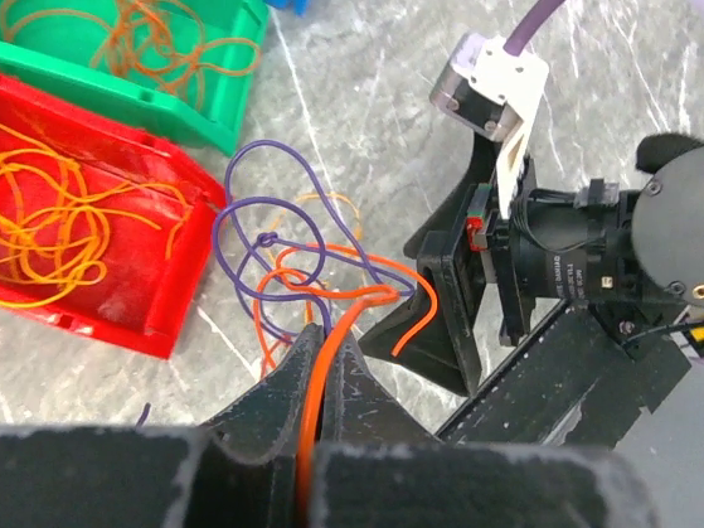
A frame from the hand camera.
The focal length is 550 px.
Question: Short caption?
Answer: Robot grippers sorting tangled colored cords

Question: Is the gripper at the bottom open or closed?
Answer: The gripper's jaws look closed together at their tips.

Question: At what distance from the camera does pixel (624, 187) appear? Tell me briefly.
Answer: Approximately 51.5 cm.

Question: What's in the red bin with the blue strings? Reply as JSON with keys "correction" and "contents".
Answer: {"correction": "The strings in the red bin are yellow-orange, not blue.", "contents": "only yellow-orange strings are visible"}

